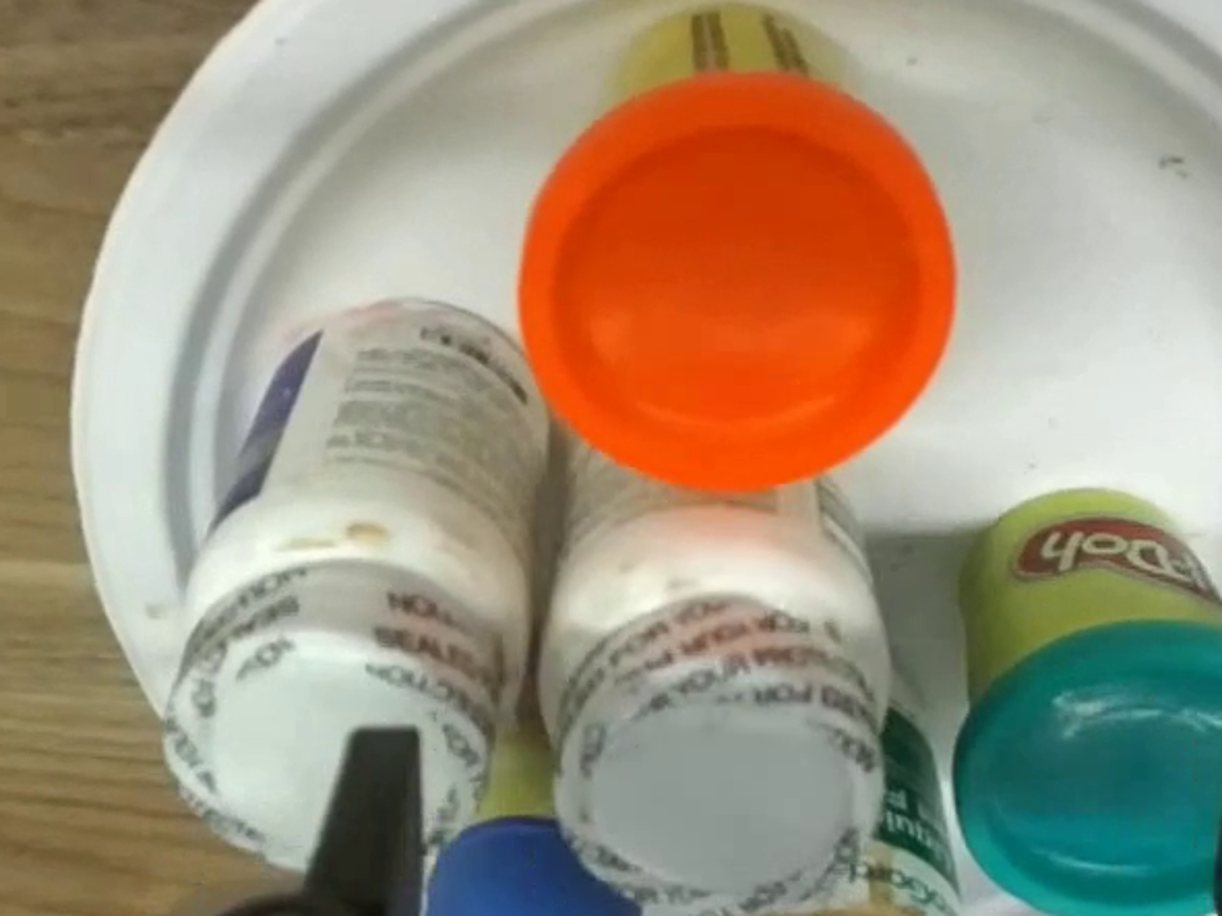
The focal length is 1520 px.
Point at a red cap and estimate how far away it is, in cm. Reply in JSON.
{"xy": [743, 273], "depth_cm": 17.6}
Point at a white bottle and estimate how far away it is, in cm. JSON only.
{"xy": [356, 584], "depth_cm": 17.6}
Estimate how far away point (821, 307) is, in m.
0.178
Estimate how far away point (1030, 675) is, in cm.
20.4
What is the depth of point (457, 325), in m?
0.225
